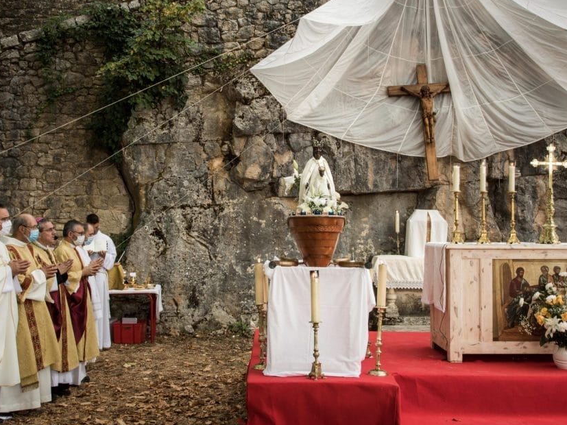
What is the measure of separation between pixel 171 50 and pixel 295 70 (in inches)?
131

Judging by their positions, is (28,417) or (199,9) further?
(199,9)

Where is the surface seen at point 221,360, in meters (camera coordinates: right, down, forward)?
(-0.86, 2.05, 8.68)

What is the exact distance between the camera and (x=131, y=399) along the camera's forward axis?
660cm

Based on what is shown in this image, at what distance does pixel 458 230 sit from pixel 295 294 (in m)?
1.74

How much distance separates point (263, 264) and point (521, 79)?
528 centimetres

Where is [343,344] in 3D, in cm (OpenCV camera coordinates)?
(47, 105, 495)

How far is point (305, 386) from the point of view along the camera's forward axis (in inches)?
183

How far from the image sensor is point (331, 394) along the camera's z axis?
4636mm

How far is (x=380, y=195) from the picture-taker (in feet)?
36.5

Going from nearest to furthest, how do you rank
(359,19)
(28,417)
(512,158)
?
1. (28,417)
2. (359,19)
3. (512,158)

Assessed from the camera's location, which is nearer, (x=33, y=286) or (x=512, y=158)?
(x=33, y=286)

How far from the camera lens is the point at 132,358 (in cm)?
888

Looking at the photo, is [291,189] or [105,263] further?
[105,263]

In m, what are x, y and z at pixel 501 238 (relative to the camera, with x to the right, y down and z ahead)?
(3.78, 0.46, 10.84)

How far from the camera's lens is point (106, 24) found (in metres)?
11.5

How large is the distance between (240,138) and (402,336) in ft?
16.9

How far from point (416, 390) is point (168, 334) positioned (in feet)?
21.1

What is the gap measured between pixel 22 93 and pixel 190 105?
313cm

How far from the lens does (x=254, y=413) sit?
4638mm

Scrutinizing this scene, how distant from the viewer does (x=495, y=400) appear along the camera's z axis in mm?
4826

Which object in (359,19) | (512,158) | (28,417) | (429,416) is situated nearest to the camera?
(429,416)

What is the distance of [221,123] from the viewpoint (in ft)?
36.9
